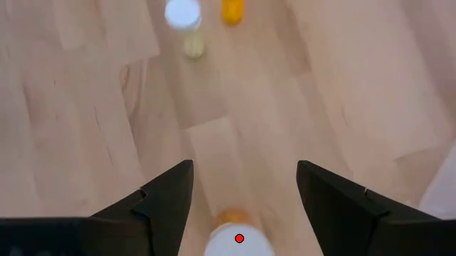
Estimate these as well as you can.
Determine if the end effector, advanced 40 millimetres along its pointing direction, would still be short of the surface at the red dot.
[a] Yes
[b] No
[b]
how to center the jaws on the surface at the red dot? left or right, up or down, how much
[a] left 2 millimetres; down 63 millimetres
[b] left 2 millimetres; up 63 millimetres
[a]
